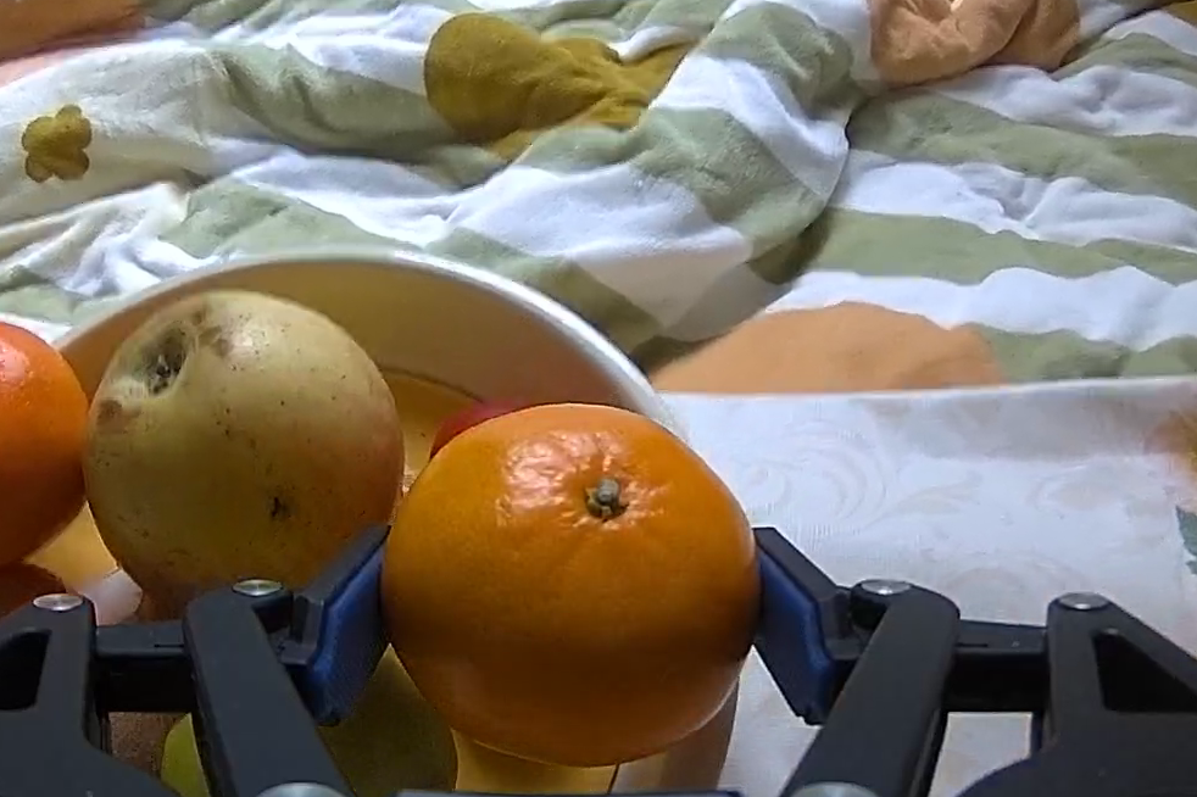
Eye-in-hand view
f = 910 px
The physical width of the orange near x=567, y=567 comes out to 1.9 in.
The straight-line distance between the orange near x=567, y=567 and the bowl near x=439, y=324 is 4.9 in.
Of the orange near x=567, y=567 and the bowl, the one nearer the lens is the orange.
